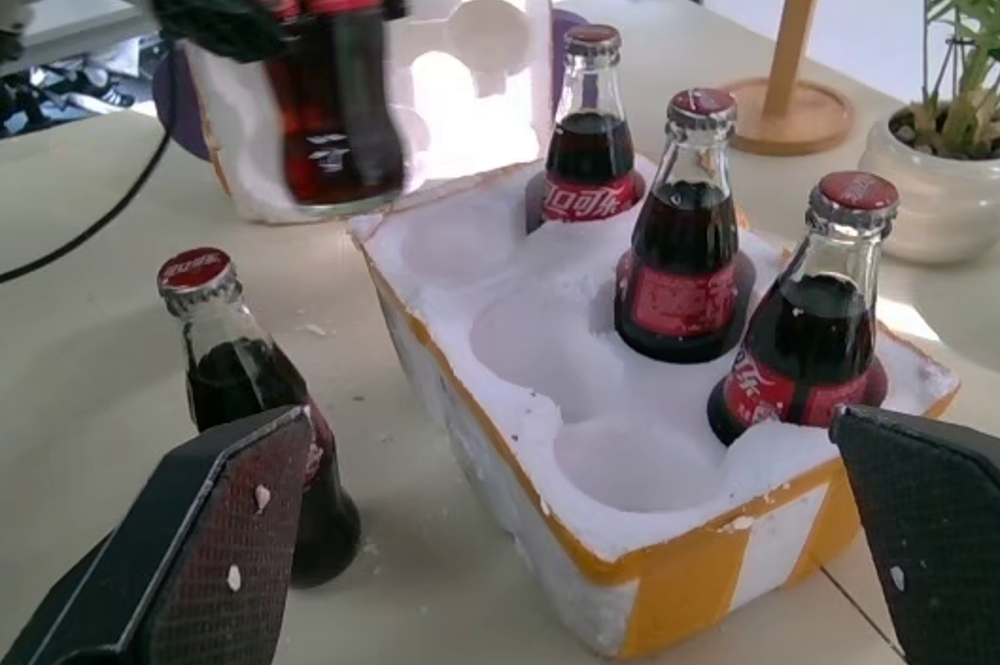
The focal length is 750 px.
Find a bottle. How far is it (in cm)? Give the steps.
Pixel: (806, 356)
Edge pixels: (780, 420), (895, 191)
Span in the image = √((895 - 780)² + (420 - 191)²) = 256 px
Real span ≈ 9.4 cm
Distance = focal length · real span / span in the image = 750 · 9.4 / 256 = 27.5 cm
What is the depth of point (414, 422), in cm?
43.8
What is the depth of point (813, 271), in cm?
27.0
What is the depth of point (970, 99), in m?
0.474
